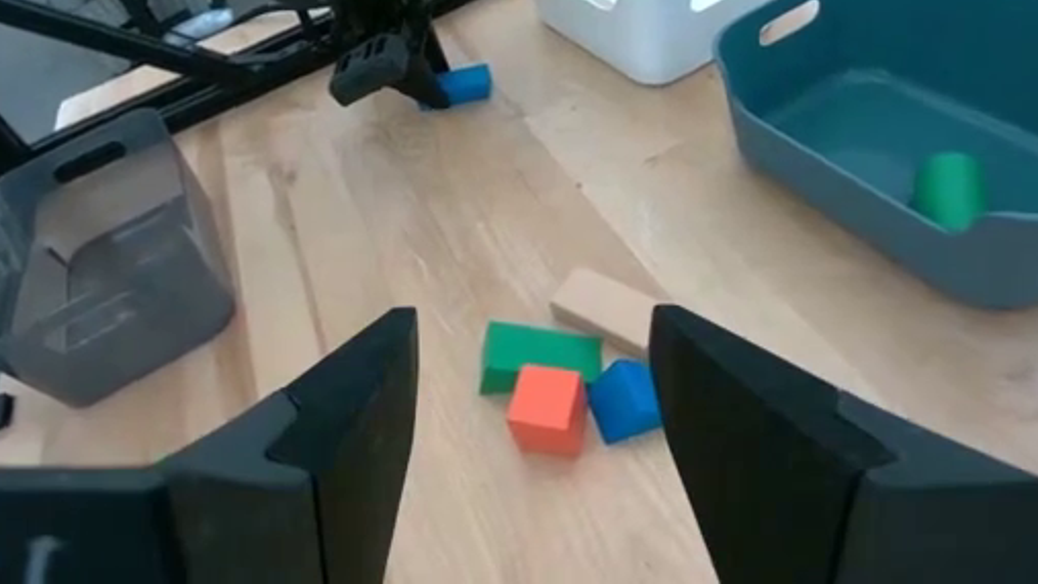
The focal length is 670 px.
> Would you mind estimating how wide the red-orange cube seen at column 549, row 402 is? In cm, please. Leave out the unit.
3.4
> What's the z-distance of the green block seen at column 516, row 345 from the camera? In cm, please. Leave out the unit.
34.2
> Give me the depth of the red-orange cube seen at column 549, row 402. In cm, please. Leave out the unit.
30.3
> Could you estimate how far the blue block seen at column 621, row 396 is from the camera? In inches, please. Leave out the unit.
12.2
